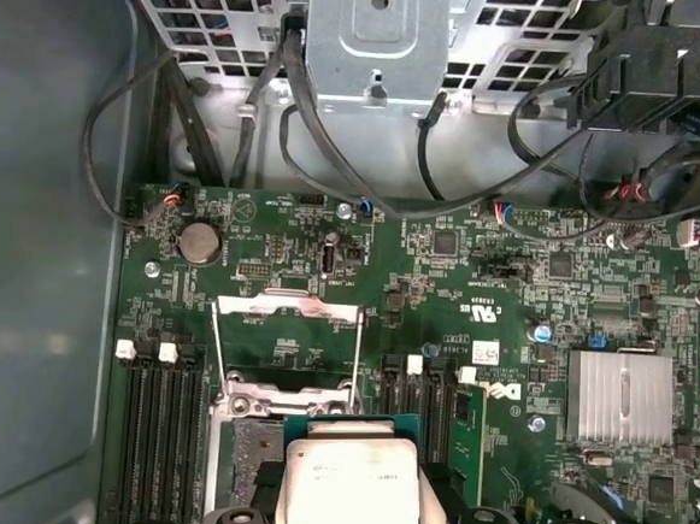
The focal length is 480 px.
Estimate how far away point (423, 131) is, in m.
0.25
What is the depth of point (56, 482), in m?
0.20
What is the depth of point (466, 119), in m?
0.26
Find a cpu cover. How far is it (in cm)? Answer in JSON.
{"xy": [287, 306], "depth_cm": 23.7}
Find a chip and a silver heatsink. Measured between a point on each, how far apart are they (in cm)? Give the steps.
Chip: at (352, 495), depth ≈ 15.3 cm
Silver heatsink: at (621, 395), depth ≈ 22.2 cm
Offset across the image ≈ 13.1 cm
Depth offset = 22.2 − 15.3 = 6.9 cm
Distance = √(offset across the image² + depth offset²) = √(13.1² + 6.9²) = 14.8 cm
